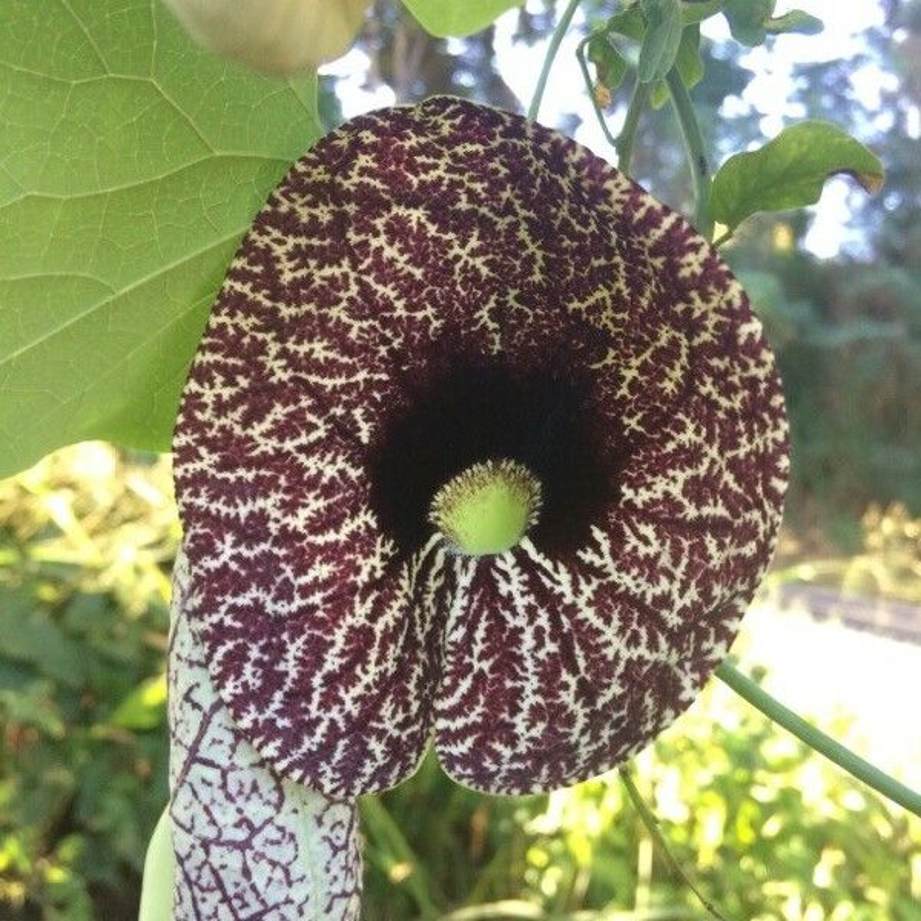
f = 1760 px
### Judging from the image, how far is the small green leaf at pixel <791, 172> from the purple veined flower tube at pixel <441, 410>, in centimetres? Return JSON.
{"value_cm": 6.0}

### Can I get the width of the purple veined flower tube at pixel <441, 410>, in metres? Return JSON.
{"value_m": 0.080}

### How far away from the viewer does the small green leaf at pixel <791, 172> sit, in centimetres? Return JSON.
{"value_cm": 24.6}

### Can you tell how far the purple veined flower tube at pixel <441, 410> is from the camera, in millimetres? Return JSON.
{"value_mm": 238}

